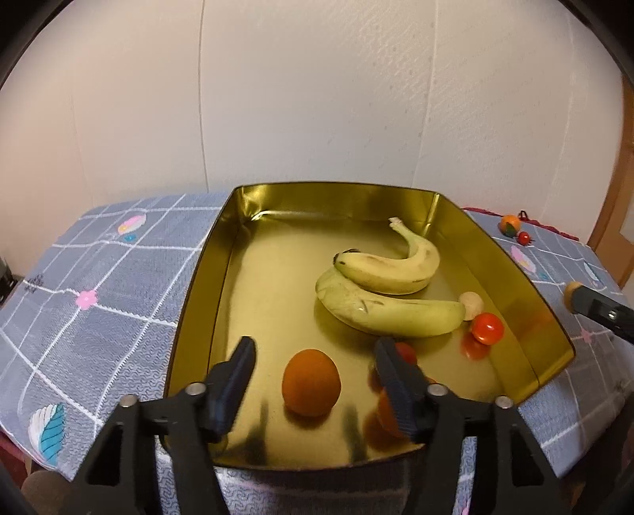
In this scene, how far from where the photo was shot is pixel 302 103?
32.8cm

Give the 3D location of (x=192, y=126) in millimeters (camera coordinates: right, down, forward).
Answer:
(-225, -274, 344)

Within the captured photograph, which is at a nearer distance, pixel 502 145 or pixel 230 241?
pixel 230 241

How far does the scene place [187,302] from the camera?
0.13 m

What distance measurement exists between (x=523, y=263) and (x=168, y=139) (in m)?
0.66

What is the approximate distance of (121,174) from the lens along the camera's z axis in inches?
15.15

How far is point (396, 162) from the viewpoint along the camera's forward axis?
1.276 feet

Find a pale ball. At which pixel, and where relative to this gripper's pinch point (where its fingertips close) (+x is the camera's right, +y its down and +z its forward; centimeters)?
(472,304), offset (14.0, -1.0, 5.2)

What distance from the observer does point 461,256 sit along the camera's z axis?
0.27 m

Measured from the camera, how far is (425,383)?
0.08 metres

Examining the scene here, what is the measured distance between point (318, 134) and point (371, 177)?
0.12m

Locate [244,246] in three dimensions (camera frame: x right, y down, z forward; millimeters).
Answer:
(-77, -33, 260)

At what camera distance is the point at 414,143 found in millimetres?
361

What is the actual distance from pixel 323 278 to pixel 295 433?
0.386 ft

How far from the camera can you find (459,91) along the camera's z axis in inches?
10.98

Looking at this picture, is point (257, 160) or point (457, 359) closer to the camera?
point (457, 359)

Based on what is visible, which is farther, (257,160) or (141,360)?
(257,160)

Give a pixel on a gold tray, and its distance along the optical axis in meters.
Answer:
(206, 277), 0.172 meters

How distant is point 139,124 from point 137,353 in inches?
17.94
